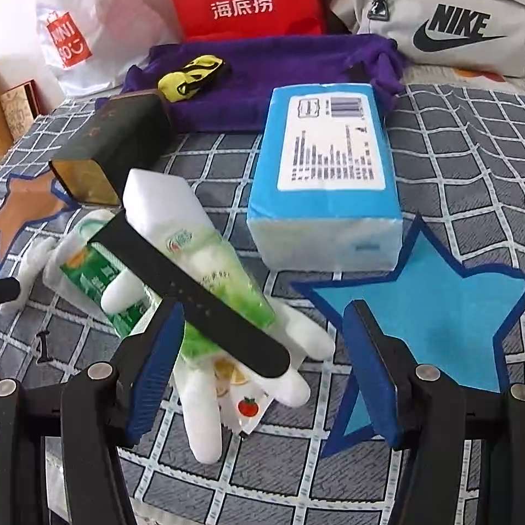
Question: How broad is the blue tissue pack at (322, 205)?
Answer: around 3 in

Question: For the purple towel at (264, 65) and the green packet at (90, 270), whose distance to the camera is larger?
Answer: the purple towel

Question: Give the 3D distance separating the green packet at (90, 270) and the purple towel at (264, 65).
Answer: around 15 in

